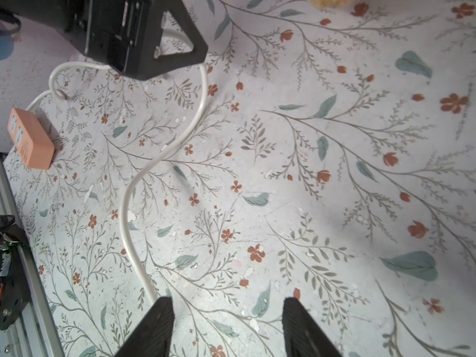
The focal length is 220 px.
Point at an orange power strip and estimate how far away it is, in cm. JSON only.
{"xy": [29, 138], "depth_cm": 39.1}
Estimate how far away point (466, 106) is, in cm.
17.0
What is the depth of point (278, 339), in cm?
18.9
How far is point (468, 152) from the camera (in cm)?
16.4
